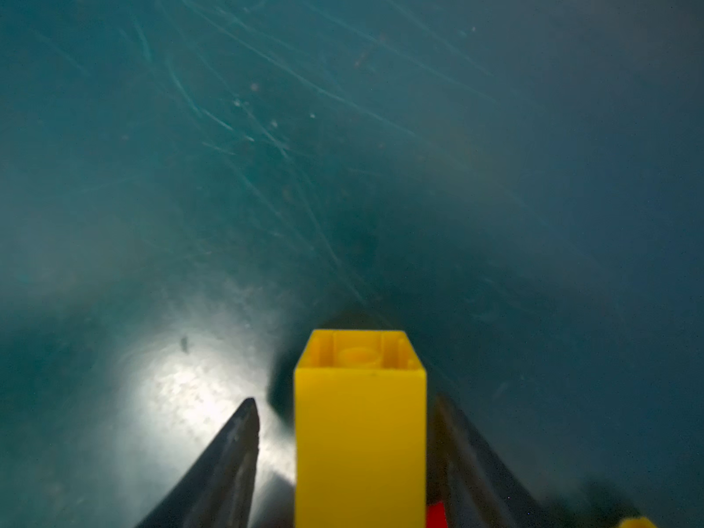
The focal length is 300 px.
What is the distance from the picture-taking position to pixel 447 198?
0.100 meters

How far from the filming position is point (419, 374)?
0.237 ft

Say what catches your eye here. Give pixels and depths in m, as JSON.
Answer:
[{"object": "yellow brick", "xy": [361, 434], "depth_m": 0.072}]

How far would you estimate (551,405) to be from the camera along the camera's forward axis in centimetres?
10.5

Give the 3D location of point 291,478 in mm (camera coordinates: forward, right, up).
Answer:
(107, -21, -69)

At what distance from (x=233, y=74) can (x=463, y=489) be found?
0.136m

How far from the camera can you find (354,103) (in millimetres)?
97

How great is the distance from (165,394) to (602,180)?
0.535 feet

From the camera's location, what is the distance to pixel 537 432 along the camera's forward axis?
4.15 inches

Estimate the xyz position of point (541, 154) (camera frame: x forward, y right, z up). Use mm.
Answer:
(99, 63, 34)

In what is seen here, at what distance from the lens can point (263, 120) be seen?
97 mm

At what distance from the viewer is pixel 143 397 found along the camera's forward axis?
105mm

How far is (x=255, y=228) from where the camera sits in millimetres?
100

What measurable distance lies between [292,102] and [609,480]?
0.519ft

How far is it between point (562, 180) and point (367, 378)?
0.288ft
